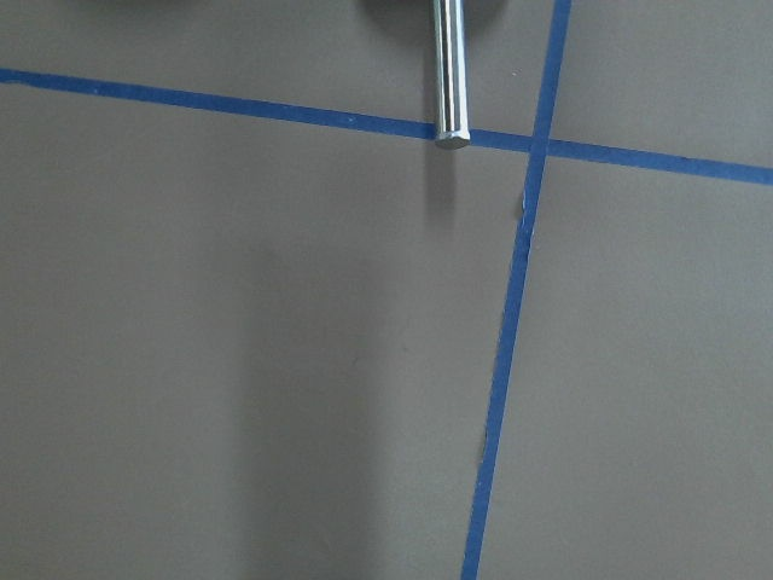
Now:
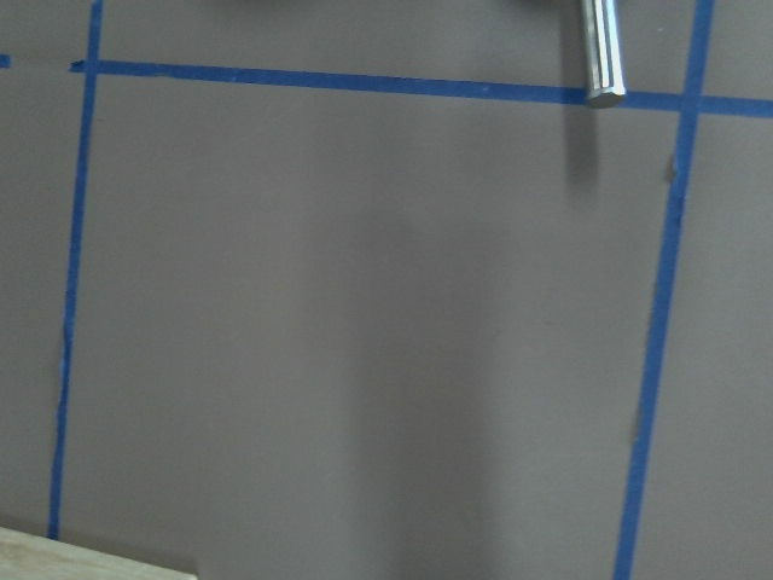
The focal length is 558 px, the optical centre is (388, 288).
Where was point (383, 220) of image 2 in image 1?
[248, 243]
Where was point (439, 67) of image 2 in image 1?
[306, 94]
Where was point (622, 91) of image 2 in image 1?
[467, 136]
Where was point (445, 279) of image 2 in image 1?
[308, 304]
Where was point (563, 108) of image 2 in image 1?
[423, 143]
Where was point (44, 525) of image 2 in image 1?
out of view
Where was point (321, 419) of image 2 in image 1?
[182, 442]
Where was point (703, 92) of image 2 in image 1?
[550, 135]
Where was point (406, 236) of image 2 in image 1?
[271, 260]
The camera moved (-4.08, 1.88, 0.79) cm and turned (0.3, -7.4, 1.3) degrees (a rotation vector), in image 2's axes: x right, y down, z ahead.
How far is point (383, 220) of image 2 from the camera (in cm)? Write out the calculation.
Same point in image 1: (248, 243)
Lens distortion: small
With the camera's turn undone = (248, 243) rotated by (-0.3, 7.4, -1.3) degrees = (322, 249)
Disparity in x = 322 - 383 = -61 px
Pixels from centre = 322 - 388 = -66 px
Depth = (focal length × move right - pixels from centre × move ahead) / disparity = (558 × (-4.08) - (-66) × 0.79) / (-61) = (-2276.64 - (-52.14)) / (-61) = -2224.5 / (-61) = 36.5 cm
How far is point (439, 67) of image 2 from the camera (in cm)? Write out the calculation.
Same point in image 1: (306, 94)
Lens distortion: small
With the camera's turn undone = (306, 94) rotated by (-0.3, 7.4, -1.3) degrees = (374, 100)
Disparity in x = 374 - 439 = -65 px
Pixels from centre = 374 - 388 = -14 px
Depth = (focal length × move right - pixels from centre × move ahead) / disparity = (558 × (-4.08) - (-14) × 0.79) / (-65) = (-2276.64 - (-11.06)) / (-65) = -2265.58 / (-65) = 34.9 cm
